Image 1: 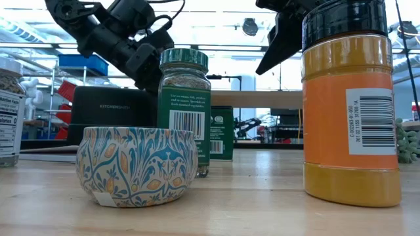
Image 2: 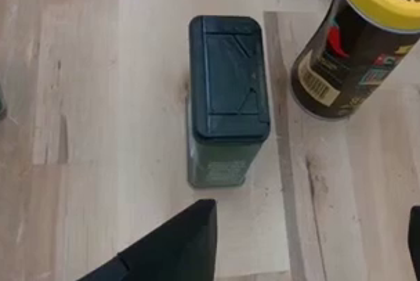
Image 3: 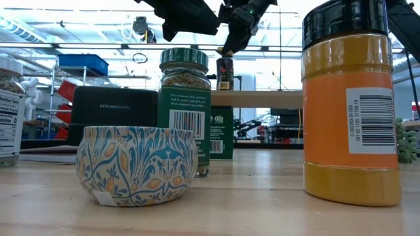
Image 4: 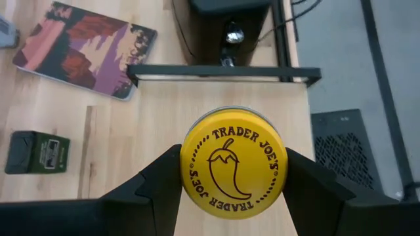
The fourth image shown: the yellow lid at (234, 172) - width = 45 mm
